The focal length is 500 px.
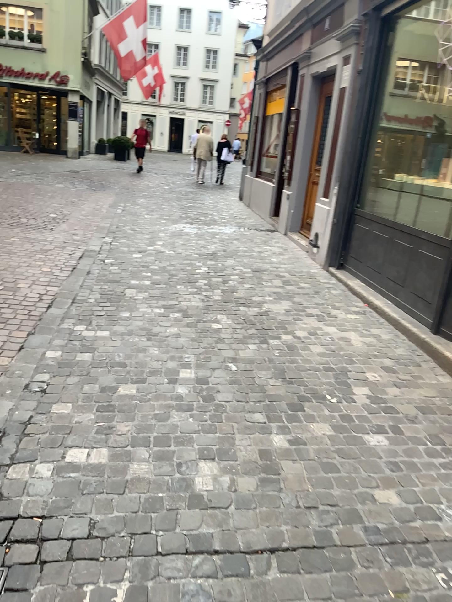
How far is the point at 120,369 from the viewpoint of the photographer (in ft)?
10.0

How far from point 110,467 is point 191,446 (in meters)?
0.39

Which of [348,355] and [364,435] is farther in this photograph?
[348,355]

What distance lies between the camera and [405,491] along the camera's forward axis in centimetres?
215

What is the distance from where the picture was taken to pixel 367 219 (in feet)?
15.9

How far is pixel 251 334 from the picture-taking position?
3768 mm

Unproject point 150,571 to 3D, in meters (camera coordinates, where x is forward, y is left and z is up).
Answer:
(1.67, 0.25, -0.92)

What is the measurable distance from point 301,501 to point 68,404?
51.1 inches

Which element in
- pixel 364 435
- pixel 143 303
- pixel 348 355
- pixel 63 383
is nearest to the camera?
pixel 364 435

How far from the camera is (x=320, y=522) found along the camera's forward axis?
1935mm

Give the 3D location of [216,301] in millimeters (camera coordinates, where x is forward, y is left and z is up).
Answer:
(4422, 75, -58)

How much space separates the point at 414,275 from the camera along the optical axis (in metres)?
4.08

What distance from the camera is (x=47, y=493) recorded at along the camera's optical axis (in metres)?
1.97

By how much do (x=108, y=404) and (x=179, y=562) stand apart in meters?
1.09

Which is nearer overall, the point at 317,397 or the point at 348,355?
the point at 317,397

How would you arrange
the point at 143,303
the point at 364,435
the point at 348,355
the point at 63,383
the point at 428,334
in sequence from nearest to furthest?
1. the point at 364,435
2. the point at 63,383
3. the point at 348,355
4. the point at 428,334
5. the point at 143,303

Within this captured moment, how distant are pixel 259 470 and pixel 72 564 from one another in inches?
34.2

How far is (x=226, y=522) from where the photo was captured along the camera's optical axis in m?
1.91

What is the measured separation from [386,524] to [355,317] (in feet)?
8.13

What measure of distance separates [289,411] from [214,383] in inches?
19.5

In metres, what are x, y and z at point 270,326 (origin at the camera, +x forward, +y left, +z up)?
(3.93, -0.36, -0.25)

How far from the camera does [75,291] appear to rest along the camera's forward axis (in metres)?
4.35
